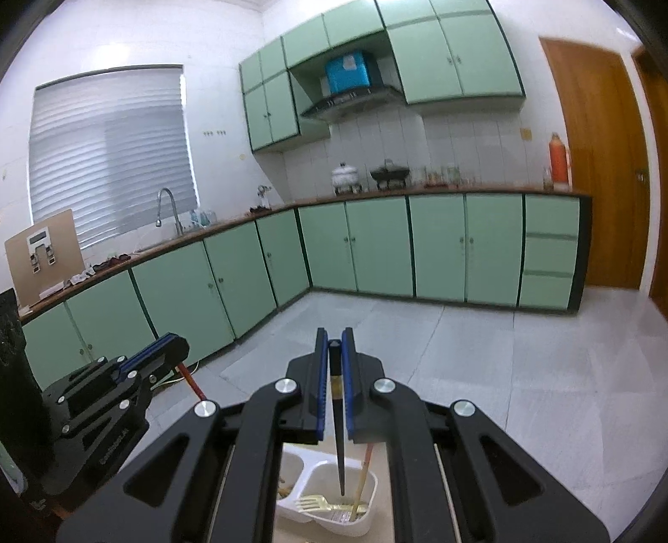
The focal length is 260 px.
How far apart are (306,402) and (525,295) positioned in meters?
1.698

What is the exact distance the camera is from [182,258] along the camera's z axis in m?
1.289

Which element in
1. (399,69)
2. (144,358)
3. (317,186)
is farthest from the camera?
(317,186)

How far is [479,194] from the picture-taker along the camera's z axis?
1.252 m

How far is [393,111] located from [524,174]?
115.2 centimetres

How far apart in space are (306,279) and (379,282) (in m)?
0.665

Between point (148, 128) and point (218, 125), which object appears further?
point (218, 125)

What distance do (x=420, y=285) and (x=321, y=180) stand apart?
1425 millimetres

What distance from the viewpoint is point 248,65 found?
184.1 centimetres

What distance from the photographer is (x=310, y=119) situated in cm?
194.7

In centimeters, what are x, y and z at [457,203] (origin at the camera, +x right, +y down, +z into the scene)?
(72.1, -39.7, 135.4)

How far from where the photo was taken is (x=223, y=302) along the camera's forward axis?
5.001 ft

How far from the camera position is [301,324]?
5.831ft

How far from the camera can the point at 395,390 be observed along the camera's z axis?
75 millimetres

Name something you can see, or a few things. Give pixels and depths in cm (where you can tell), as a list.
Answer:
- gold fork [310,501]
- tiled floor [481,356]: 112.1 cm
- leaning chopstick [363,474]
- red chopstick [192,381]
- black chopstick [340,440]

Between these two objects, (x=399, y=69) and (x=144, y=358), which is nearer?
(x=144, y=358)

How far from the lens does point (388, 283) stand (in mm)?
1842

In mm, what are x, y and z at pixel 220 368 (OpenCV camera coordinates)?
(-693, 589, 1392)
